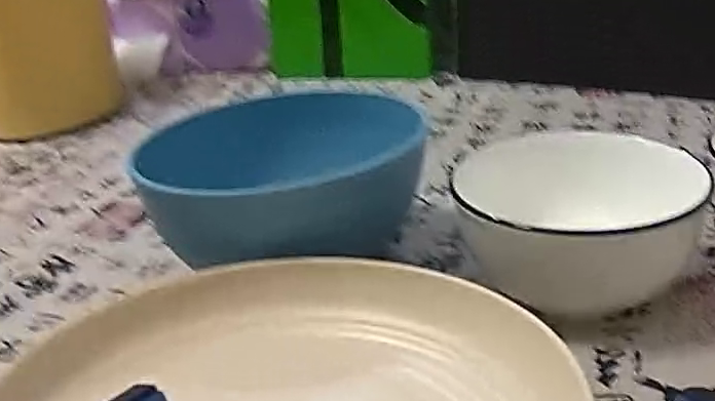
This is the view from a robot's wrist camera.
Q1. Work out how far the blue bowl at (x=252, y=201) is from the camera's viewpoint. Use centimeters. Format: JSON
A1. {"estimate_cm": 31.2}

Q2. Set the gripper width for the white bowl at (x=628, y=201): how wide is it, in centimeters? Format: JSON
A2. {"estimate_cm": 10.0}

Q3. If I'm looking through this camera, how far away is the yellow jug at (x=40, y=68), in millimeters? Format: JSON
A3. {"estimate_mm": 645}

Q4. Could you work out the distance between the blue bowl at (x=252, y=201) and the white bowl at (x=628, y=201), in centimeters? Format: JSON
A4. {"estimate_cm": 18.1}

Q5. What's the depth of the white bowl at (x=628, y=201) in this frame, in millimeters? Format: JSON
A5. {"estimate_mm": 370}

